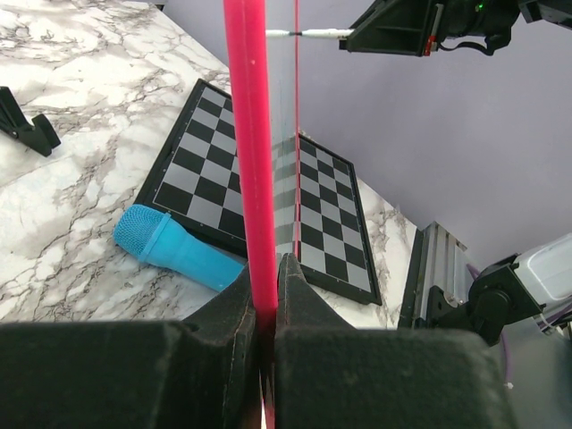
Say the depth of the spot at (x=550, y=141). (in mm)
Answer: 589 mm
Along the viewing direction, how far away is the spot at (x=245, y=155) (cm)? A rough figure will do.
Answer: 7 cm
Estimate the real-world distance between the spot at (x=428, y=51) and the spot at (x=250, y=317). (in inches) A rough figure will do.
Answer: 15 in
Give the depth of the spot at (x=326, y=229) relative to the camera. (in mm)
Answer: 490 mm
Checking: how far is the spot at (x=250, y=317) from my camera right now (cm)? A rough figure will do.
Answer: 8 cm
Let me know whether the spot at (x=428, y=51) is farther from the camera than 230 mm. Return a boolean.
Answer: True
